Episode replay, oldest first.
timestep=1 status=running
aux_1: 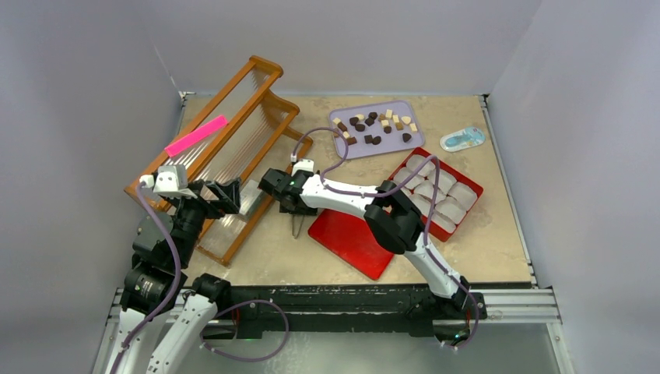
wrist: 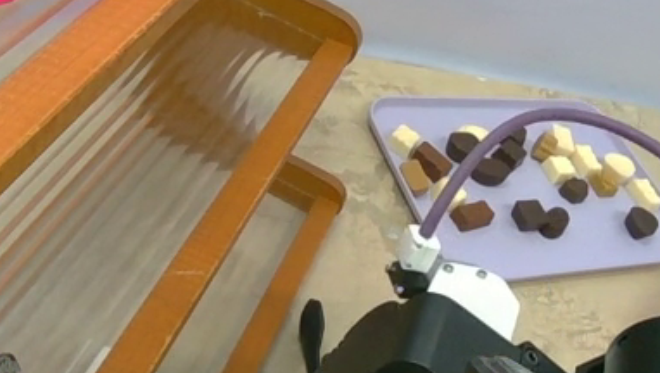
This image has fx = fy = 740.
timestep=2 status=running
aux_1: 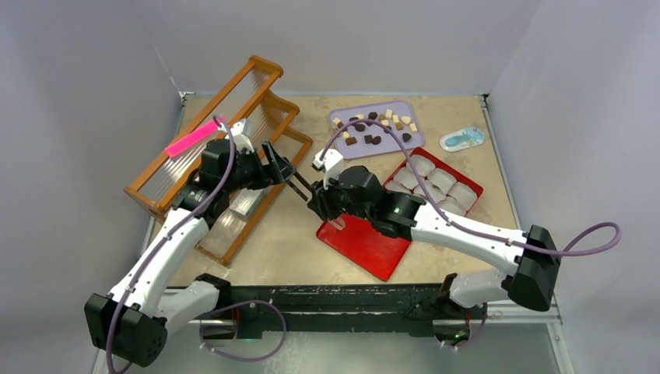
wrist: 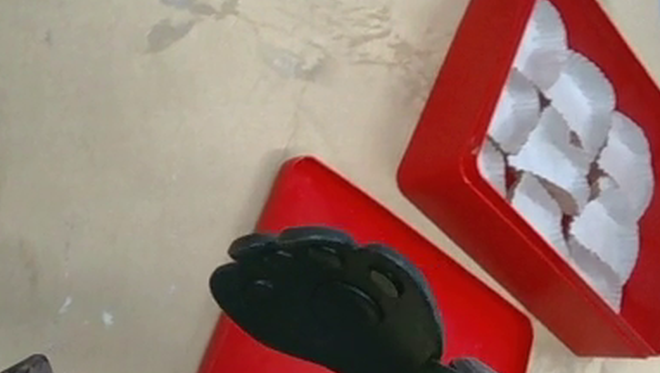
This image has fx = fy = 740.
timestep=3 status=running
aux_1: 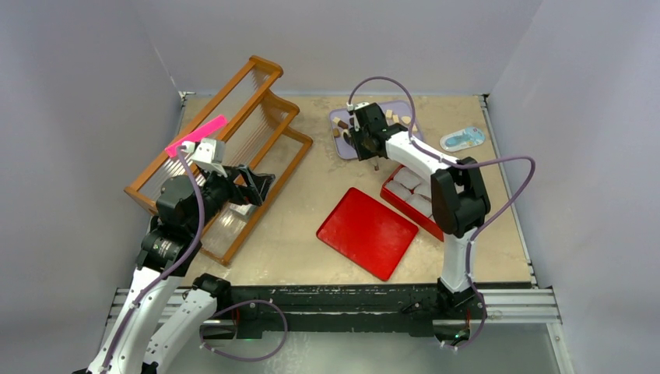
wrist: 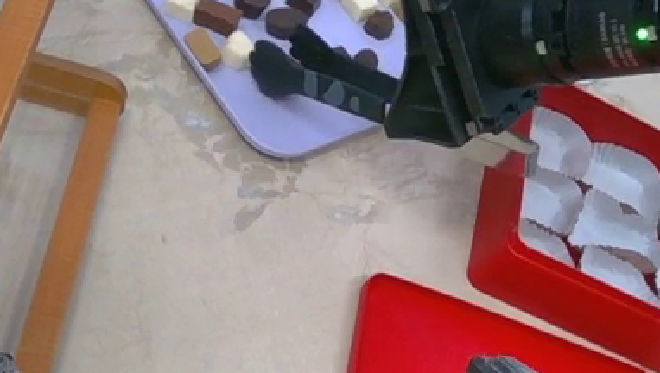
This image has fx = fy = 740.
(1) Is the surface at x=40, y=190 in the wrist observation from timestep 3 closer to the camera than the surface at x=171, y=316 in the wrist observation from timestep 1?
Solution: No.
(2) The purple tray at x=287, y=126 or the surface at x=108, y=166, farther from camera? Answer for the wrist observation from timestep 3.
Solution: purple tray at x=287, y=126
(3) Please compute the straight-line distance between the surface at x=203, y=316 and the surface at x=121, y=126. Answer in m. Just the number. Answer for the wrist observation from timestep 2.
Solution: 0.106
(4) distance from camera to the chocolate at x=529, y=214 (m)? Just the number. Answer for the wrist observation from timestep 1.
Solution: 0.682
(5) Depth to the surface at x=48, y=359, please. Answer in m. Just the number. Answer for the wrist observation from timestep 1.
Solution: 0.445
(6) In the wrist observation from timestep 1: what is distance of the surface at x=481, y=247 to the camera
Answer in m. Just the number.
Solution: 0.649
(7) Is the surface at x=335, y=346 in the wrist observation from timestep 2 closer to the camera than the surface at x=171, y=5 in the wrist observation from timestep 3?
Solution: Yes.
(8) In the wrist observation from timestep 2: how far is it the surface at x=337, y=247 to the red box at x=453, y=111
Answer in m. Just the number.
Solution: 0.364
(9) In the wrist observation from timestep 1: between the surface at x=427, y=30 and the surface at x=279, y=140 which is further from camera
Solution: surface at x=427, y=30
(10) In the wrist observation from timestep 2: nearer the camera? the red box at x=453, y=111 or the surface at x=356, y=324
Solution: surface at x=356, y=324
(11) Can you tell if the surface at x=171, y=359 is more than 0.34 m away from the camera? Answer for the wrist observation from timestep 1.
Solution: Yes.
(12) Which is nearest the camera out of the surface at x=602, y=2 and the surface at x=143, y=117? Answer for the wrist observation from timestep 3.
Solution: surface at x=602, y=2
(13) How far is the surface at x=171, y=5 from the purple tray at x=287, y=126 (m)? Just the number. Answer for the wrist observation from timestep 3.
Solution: 0.136
